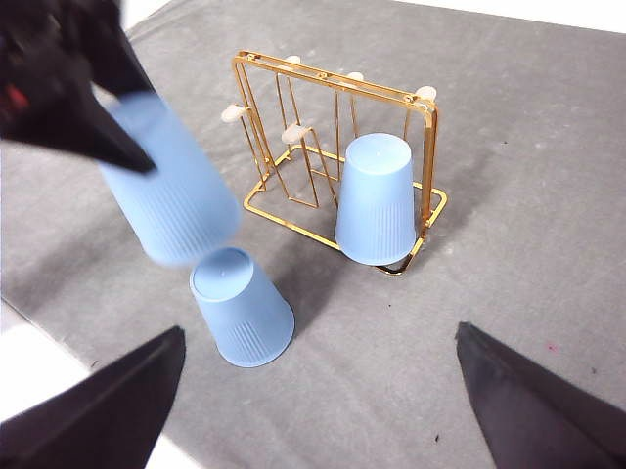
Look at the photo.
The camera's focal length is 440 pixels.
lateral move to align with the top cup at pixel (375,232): 50 mm to the right
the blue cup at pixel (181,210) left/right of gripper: left
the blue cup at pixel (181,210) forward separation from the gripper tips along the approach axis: 160 mm
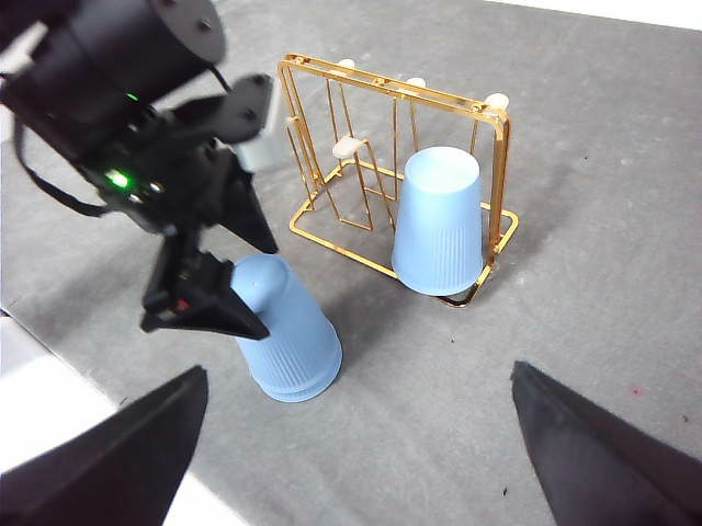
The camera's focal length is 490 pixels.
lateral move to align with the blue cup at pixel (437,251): 62 mm to the right
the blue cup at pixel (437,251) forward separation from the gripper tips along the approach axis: 269 mm
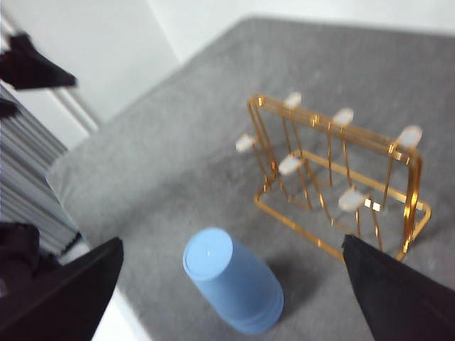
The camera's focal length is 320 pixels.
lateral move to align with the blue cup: 7 mm to the right
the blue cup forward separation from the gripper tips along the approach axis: 160 mm
